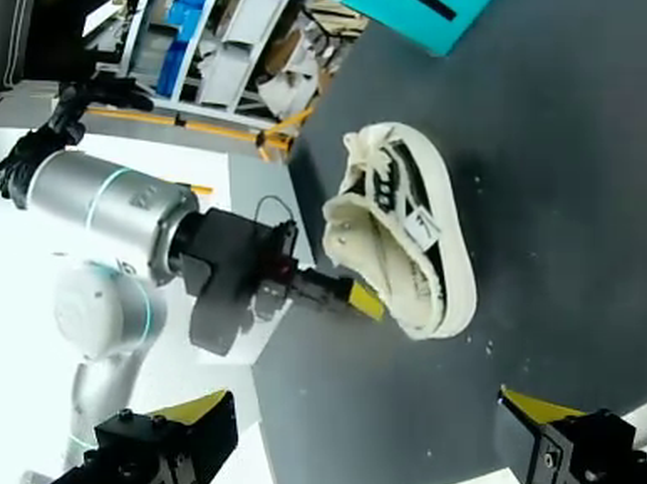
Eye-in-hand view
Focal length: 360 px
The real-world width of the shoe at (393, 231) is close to 13.3cm.
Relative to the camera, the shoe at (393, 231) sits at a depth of 30.2cm.
